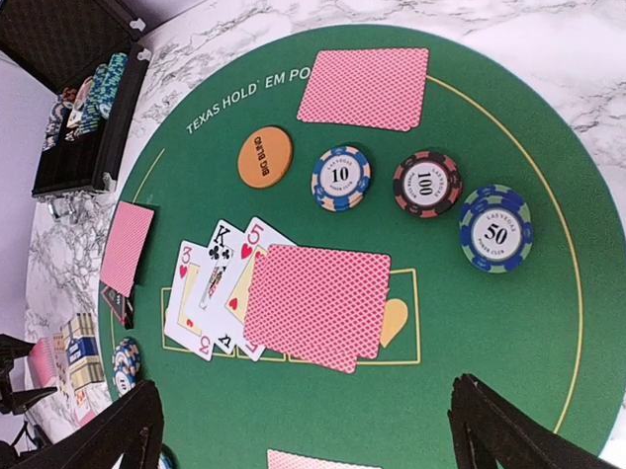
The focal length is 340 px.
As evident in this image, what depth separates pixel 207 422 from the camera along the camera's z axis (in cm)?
24.5

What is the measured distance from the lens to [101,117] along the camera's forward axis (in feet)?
1.264

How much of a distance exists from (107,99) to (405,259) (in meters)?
0.398

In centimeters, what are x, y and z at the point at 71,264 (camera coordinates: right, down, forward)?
(-34.7, 4.4, 40.5)

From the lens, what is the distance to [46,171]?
0.469 metres

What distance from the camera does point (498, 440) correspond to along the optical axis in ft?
0.218

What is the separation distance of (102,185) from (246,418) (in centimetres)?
30.5

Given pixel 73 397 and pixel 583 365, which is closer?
pixel 583 365

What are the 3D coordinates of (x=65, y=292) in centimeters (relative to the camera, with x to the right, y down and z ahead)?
(-36.4, 8.7, 40.7)

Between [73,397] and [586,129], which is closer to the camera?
[586,129]

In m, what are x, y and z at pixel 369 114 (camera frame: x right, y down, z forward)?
(0.039, -0.082, 0.220)

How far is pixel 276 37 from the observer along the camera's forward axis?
0.913ft

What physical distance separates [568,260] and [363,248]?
0.124 metres

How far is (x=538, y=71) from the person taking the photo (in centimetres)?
17.1

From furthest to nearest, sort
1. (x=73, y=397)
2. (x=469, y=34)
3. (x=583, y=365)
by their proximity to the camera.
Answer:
(x=73, y=397), (x=469, y=34), (x=583, y=365)

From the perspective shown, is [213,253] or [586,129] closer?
[586,129]

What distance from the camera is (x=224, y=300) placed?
0.253 m

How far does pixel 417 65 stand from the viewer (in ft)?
0.684

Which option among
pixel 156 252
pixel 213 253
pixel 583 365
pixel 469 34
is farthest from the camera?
pixel 156 252

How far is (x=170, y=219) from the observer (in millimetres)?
299

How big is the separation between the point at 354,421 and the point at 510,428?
0.491 feet

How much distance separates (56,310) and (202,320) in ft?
1.153

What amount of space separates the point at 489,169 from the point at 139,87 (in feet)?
1.368
